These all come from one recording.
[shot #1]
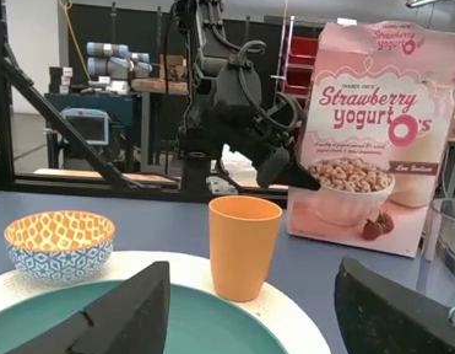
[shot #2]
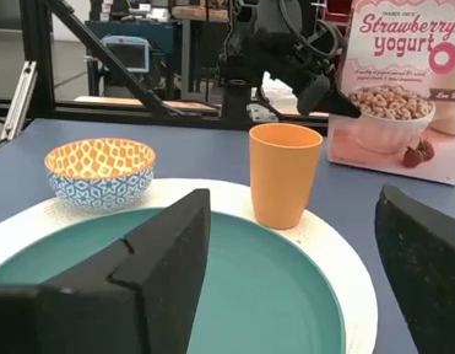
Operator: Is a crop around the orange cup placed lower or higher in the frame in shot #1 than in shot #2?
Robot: lower
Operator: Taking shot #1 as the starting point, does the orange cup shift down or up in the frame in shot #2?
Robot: up
